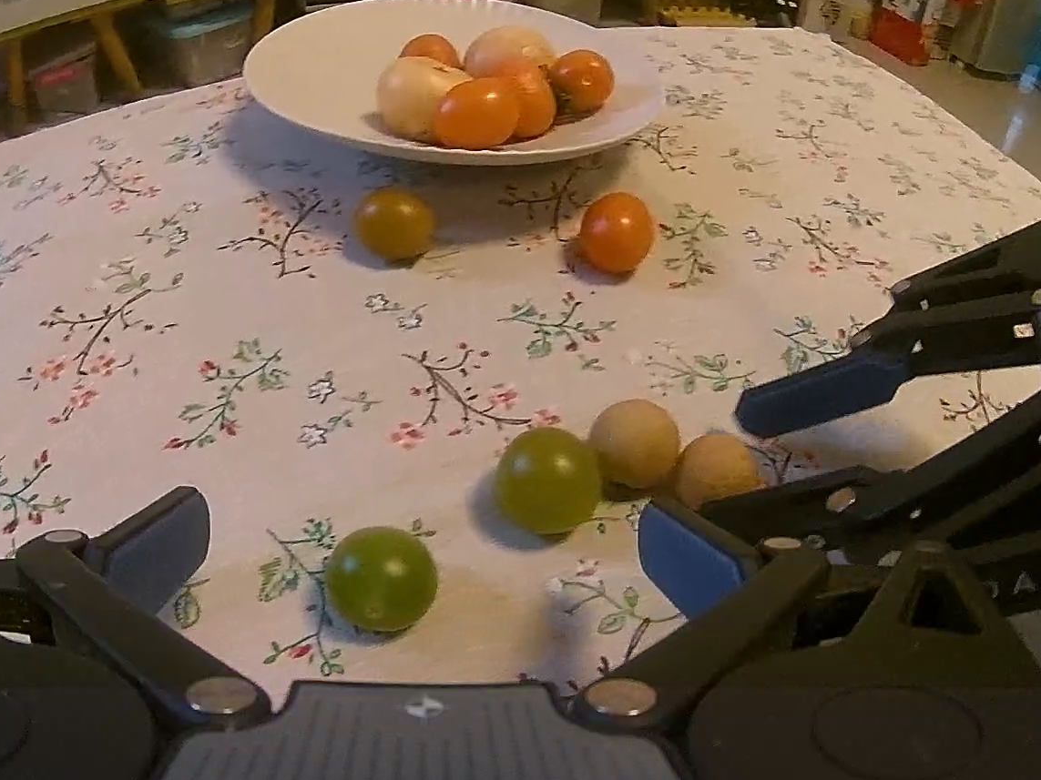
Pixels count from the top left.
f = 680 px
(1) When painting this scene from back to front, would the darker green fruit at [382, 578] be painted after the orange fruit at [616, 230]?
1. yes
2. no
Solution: 1.
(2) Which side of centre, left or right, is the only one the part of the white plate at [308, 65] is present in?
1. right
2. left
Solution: 2.
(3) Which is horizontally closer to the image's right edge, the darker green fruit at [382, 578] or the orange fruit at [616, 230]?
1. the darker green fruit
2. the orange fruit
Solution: 2.
